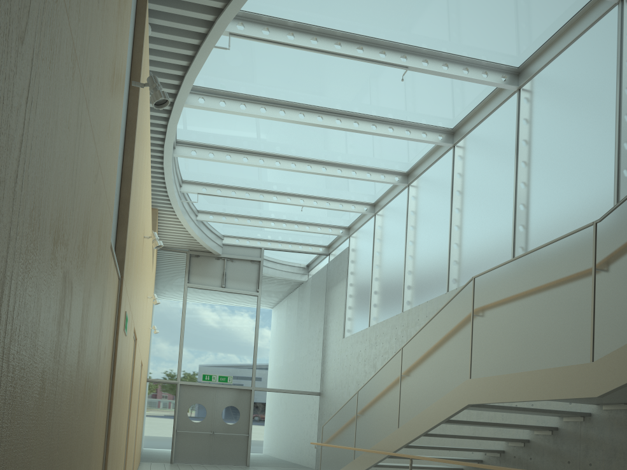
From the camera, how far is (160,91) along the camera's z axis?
3755mm

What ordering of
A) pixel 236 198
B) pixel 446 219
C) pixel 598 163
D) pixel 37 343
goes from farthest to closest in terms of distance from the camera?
pixel 236 198
pixel 446 219
pixel 598 163
pixel 37 343

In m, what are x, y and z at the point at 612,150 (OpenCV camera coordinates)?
(3.19, -0.86, 6.27)

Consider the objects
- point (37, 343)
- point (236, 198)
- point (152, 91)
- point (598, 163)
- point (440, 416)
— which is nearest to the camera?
point (37, 343)

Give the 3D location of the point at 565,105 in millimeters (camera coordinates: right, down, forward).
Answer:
(3044, -1489, 7238)

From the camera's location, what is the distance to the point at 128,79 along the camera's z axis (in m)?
4.17

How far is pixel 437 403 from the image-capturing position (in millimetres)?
5463

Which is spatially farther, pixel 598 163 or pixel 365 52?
pixel 365 52

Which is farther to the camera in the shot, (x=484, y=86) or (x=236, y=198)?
(x=236, y=198)

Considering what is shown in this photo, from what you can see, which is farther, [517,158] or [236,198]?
[236,198]

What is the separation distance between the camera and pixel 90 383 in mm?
2294

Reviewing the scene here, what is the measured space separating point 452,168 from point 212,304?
763 cm

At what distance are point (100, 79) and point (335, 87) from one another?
6.78m

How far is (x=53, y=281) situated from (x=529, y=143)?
24.2 feet

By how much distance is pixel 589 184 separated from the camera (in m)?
6.46

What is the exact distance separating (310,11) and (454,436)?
17.1 ft

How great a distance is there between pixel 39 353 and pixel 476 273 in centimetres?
767

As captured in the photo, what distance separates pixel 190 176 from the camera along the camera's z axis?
1170 centimetres

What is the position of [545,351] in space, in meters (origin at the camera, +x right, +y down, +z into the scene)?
(1.81, 0.88, 4.13)

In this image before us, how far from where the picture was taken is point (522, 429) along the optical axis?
6205 mm

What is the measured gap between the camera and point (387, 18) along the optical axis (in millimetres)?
7390

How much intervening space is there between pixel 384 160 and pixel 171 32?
5085mm

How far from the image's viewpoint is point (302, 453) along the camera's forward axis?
14.0 meters
